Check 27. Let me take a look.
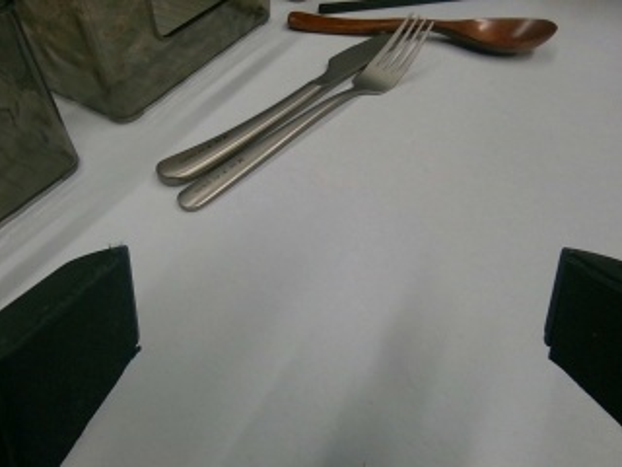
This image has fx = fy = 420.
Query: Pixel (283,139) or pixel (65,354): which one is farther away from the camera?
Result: pixel (283,139)
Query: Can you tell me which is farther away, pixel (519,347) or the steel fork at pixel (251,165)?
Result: the steel fork at pixel (251,165)
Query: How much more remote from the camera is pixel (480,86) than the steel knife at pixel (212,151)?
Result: 6 centimeters
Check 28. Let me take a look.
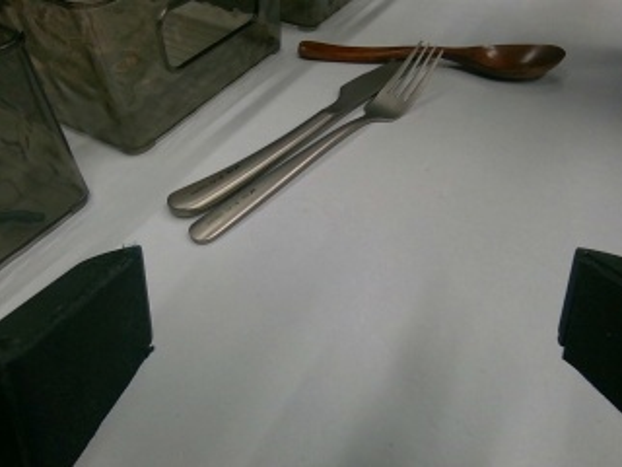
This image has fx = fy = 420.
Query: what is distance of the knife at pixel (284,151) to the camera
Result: 23 centimeters
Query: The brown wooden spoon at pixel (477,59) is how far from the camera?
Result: 29 centimeters
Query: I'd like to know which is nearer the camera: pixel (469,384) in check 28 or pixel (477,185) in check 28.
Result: pixel (469,384) in check 28
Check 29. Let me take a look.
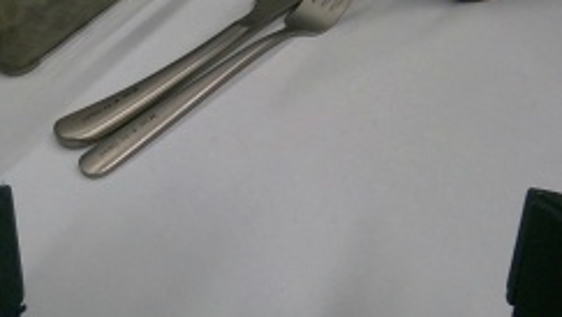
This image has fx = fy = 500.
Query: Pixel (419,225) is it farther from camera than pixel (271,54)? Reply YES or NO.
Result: NO
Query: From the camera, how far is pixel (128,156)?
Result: 19 centimeters
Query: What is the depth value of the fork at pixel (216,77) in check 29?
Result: 23 centimeters
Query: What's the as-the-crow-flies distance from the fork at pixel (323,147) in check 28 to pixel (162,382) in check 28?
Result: 14 centimeters
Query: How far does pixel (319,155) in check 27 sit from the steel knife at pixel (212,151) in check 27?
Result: 5 centimeters
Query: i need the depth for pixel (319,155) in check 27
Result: 22 centimeters
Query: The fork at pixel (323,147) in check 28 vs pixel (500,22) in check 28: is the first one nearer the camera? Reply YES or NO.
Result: YES
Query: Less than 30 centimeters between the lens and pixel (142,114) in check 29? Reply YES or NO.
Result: YES
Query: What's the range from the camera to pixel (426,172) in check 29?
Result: 21 centimeters
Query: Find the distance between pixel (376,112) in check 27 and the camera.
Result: 25 centimeters
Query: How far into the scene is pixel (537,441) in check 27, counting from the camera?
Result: 14 centimeters
